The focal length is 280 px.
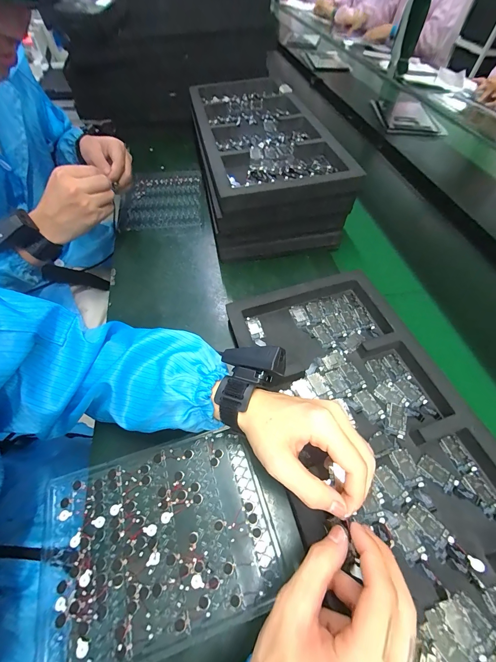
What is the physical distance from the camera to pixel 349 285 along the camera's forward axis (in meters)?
0.429

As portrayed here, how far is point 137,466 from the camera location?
12.46 inches

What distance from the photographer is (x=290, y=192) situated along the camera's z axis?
1.333ft

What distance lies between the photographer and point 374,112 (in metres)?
0.954

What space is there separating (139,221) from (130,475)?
0.469 metres

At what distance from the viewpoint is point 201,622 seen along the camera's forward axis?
0.799 ft

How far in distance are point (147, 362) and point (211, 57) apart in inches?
31.70

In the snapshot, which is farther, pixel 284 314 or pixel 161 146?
pixel 161 146

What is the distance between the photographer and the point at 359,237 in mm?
535

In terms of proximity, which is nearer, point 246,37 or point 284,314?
point 284,314

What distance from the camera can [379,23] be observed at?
1467 millimetres

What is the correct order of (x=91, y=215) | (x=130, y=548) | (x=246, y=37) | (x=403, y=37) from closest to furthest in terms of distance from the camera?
(x=130, y=548)
(x=91, y=215)
(x=246, y=37)
(x=403, y=37)

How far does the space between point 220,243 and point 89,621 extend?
466mm

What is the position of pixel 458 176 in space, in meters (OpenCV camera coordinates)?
(0.644, -0.472, 0.853)

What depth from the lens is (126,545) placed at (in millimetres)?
276

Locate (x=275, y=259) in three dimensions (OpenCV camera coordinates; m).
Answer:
(0.051, -0.131, 0.510)

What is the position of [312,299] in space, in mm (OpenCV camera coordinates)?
(100, -48, 431)

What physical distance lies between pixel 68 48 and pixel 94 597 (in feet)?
3.272

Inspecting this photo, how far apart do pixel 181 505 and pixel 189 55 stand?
951mm

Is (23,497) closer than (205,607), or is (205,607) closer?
(205,607)

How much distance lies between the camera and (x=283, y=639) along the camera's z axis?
17.1 cm

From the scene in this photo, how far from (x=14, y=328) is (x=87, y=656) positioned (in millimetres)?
289

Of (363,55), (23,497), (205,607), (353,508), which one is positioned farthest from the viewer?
(363,55)
